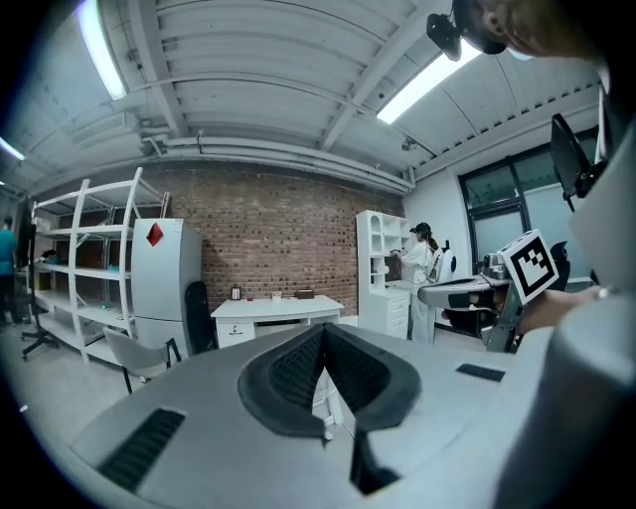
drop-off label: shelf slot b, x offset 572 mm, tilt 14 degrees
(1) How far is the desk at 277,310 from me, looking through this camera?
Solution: Approximately 4.2 ft.
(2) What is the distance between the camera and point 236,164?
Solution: Approximately 5.5 ft.
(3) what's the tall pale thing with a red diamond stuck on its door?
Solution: a fridge
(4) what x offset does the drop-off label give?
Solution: the label gives an x offset of 572 mm.
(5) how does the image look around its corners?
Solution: the corners are dark, with the round edge of a fisheye lens showing.
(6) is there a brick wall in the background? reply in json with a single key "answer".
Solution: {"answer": "yes"}
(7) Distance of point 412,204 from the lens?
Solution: Approximately 8.3 ft.
